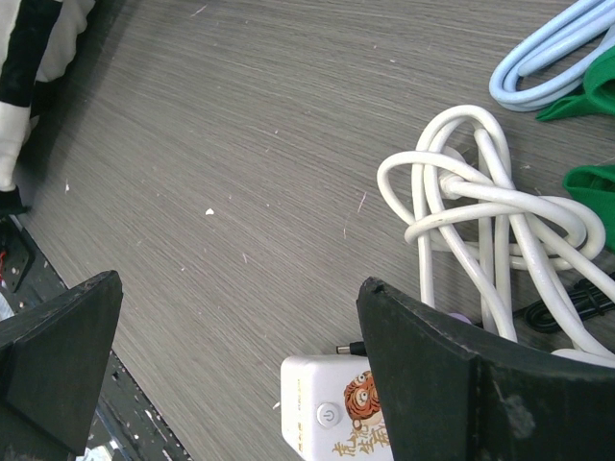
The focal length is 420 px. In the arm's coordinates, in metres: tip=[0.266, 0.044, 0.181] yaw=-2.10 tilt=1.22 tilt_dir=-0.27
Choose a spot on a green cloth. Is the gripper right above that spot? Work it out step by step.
Green cloth: at (613, 86)
Where the gripper would land: (384, 314)
Offset right in the image ≈ 0.136 m
Offset up in the image ≈ 0.100 m
Image right, in the arm's axes = (cos(yaw), sin(yaw)) = (cos(-2.10), sin(-2.10)) = (-0.505, -0.863)
Image up, in the arm's axes = (-sin(yaw), cos(yaw)) = (0.863, -0.505)
Move = offset right * image right + offset up * image up = 0.136 * (-0.505, -0.863) + 0.100 * (0.863, -0.505) = (0.018, -0.168) m
New position = tip + move = (0.266, 0.044) + (0.018, -0.168) = (0.284, -0.124) m
Length of the move = sqrt(0.018^2 + (-0.168)^2) = 0.169 m
Lined up (within 0.02 m)? 0.169 >= 0.02, so no
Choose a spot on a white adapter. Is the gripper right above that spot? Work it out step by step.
White adapter: at (334, 408)
Where the gripper would land: (384, 314)
Offset right in the image ≈ -0.011 m
Offset up in the image ≈ -0.054 m
Image right, in the arm's axes = (cos(yaw), sin(yaw)) = (cos(-2.10), sin(-2.10)) = (-0.505, -0.863)
Image up, in the arm's axes = (-sin(yaw), cos(yaw)) = (0.863, -0.505)
Move = offset right * image right + offset up * image up = -0.011 * (-0.505, -0.863) + (-0.054) * (0.863, -0.505) = (-0.041, 0.037) m
New position = tip + move = (0.266, 0.044) + (-0.041, 0.037) = (0.225, 0.081) m
Length of the move = sqrt((-0.041)^2 + 0.037^2) = 0.055 m
Lined up (within 0.02 m)? 0.055 >= 0.02, so no
